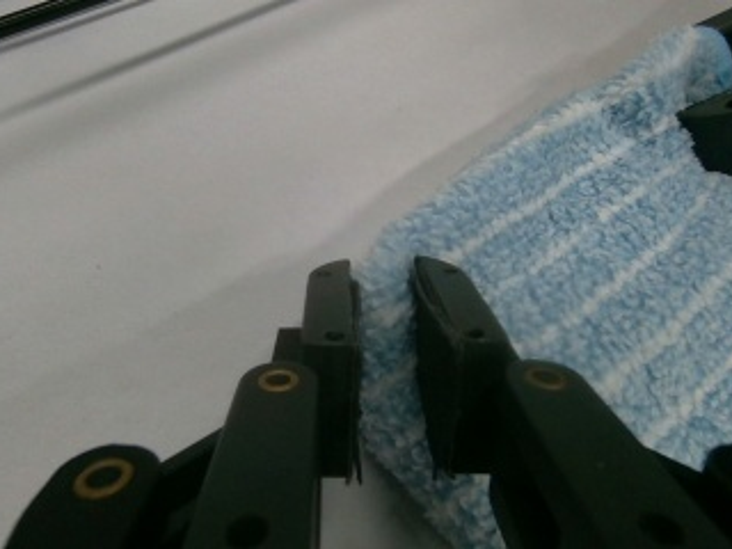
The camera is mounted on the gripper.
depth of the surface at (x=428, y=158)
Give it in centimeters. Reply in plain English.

Roughly 14.3 cm.

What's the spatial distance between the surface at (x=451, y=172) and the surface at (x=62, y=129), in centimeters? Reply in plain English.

Looks like 10.4 cm.

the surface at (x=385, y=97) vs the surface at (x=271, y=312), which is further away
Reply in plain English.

The surface at (x=385, y=97) lies farther out.

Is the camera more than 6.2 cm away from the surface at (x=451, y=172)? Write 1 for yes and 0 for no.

1

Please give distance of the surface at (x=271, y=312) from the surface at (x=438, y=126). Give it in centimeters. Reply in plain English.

Just about 7.6 cm.

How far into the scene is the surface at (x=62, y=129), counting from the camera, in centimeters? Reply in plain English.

The depth is 12.1 cm.

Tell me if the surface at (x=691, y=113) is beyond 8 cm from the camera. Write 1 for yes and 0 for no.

1

